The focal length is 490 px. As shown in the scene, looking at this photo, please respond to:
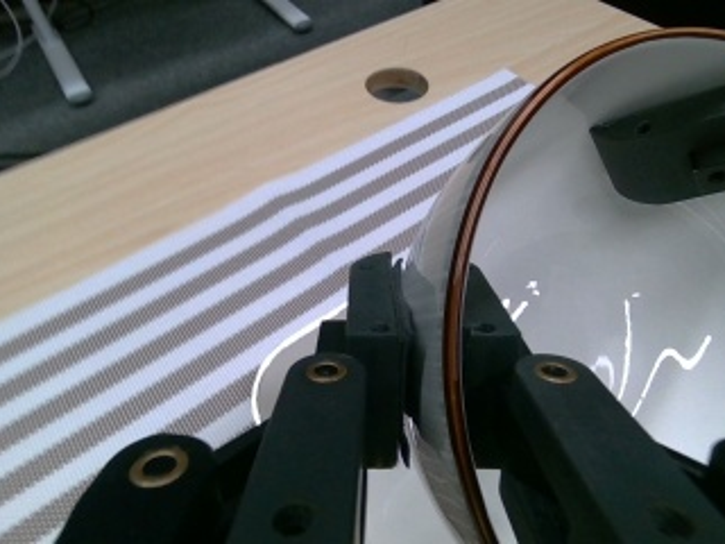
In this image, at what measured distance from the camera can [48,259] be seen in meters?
0.29

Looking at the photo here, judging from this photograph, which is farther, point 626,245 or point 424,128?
point 424,128

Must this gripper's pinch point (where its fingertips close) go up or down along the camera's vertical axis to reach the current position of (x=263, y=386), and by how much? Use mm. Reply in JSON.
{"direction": "down", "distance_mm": 44}

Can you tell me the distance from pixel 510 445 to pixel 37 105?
186.2cm

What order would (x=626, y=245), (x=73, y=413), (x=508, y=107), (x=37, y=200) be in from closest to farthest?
1. (x=626, y=245)
2. (x=73, y=413)
3. (x=37, y=200)
4. (x=508, y=107)

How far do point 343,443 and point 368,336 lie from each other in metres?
0.02

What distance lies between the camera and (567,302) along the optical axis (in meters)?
0.14

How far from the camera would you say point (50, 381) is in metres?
0.24

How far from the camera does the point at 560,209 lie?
12.4cm

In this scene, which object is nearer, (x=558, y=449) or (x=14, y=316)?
(x=558, y=449)

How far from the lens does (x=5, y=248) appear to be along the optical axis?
29.3 centimetres

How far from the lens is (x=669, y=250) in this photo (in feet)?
0.43

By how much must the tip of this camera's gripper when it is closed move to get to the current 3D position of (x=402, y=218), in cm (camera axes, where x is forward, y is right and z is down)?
(18.9, 1.3, -4.0)

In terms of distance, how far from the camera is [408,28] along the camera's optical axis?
0.45 m

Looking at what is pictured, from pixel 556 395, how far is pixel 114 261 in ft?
0.92

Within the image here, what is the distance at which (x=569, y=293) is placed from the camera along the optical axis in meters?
0.14

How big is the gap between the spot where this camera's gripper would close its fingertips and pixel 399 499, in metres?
0.13

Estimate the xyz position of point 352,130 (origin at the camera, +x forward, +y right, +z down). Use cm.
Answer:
(35.8, -0.7, -10.3)

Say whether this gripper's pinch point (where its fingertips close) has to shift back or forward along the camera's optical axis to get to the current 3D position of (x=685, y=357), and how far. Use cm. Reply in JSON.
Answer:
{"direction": "forward", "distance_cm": 2.5}

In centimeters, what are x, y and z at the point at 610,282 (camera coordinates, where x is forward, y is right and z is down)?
(13.8, 7.0, 0.3)

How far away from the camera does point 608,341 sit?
14.1 cm

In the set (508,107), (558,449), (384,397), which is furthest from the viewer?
(508,107)

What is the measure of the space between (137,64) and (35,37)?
418mm

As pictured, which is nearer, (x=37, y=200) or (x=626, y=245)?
(x=626, y=245)

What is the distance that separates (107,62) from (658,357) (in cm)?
195.6

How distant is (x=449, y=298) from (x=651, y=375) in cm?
10.3

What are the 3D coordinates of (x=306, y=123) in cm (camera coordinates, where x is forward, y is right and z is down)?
(36.4, -4.1, -11.0)
